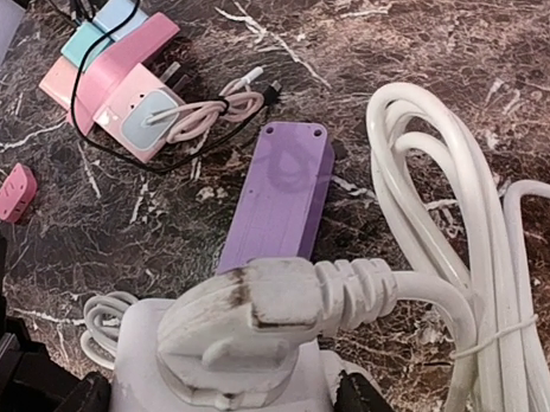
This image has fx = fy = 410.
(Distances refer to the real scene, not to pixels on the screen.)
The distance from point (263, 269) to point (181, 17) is 40.2cm.
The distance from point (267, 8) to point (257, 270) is 34.5cm.
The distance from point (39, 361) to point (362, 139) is 24.9cm.
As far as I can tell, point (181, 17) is 40.4cm from the camera.
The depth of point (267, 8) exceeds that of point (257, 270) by 27.9cm.
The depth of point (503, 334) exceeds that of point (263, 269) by 2.8cm.
